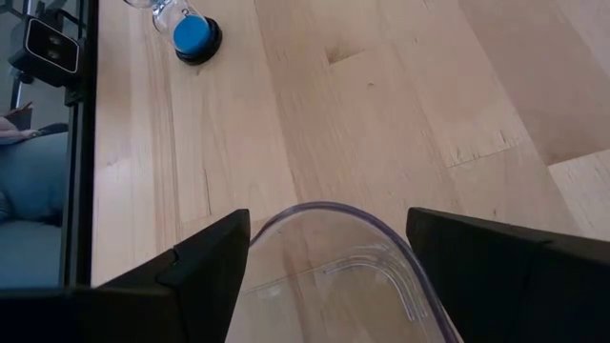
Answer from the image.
How much extra depth does the spot at (111, 171) have over the spot at (161, 244)? Answer in cm. Tell me briefly.

Approximately 4.1 cm.

How far is the spot at (251, 127) from where the picture was taken? Answer in cm. Tell me briefly.

About 23.8 cm.

Say the depth of the spot at (355, 103). Answer in cm. Tell me briefly.

21.5 cm from the camera.

Give the 3D distance separating the spot at (158, 269) and the spot at (161, 244). Answer in cm. Tell me briefly.

Around 19.2 cm.

The spot at (355, 103) from the spot at (490, 185), distance? Answer in cm. Tell me briefly.

About 9.7 cm, straight-line.

